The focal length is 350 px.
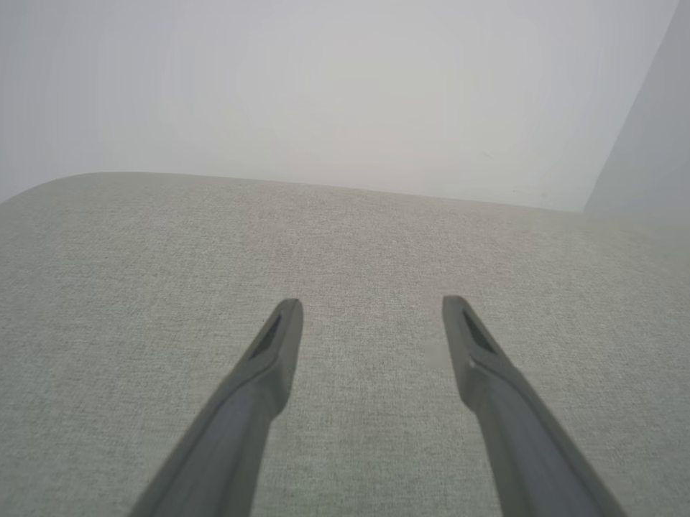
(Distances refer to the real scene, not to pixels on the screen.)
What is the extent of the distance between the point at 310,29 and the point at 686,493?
0.66 m

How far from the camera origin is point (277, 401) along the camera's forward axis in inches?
3.21

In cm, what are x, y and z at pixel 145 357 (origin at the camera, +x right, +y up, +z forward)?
(-12.3, -6.1, 22.7)

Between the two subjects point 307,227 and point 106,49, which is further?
point 106,49

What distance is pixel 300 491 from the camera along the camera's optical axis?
0.568 feet

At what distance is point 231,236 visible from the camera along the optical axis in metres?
0.34

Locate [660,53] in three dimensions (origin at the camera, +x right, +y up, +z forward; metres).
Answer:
(0.541, 0.354, 0.521)

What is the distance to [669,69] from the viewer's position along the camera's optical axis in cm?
53.1

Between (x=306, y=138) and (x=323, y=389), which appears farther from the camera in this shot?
(x=306, y=138)

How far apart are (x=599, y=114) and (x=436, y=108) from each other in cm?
31.1

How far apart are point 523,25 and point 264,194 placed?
1.630ft

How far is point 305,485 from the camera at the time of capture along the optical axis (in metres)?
0.17

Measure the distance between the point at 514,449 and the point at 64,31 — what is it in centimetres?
76.4

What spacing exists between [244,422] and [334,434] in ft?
0.46

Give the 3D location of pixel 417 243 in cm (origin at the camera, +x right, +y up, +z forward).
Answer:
(7.1, 1.5, 34.1)

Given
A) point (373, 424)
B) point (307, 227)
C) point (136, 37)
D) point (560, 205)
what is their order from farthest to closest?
point (560, 205), point (136, 37), point (307, 227), point (373, 424)

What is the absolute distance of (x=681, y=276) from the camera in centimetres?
32.7

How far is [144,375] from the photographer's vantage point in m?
0.22

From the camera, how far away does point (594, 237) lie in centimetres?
38.0

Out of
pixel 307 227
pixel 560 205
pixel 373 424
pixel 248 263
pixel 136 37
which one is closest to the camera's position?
pixel 373 424

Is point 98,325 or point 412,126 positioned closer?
point 98,325

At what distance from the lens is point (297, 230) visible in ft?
1.16

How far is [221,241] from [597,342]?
324mm
